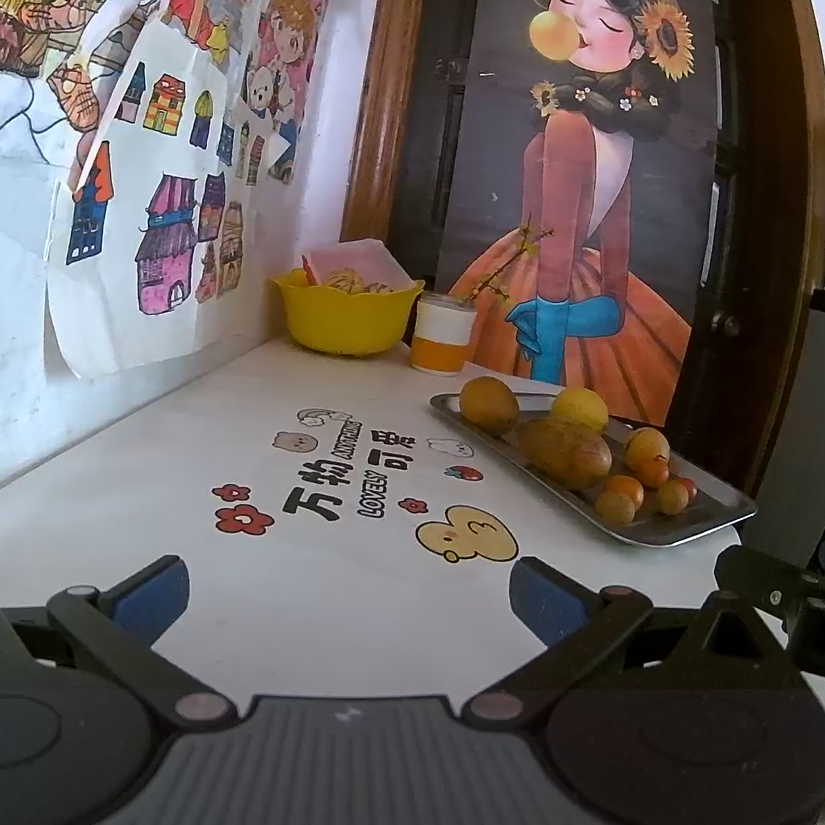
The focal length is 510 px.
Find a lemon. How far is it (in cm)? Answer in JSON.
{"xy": [576, 404], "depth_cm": 45.4}
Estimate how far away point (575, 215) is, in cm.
89.9
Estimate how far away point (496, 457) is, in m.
0.41
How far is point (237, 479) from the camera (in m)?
0.30
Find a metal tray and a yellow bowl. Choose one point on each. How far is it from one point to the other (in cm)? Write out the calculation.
Metal tray: pixel (719, 505), depth: about 35.2 cm
Yellow bowl: pixel (331, 321), depth: about 64.1 cm
Gap across the image: about 40.5 cm
Depth gap = 64.1 - 35.2 = 28.9 cm
Distance = sqrt(gap across the image^2 + depth gap^2) = sqrt(40.5^2 + 28.9^2) = 49.8 cm
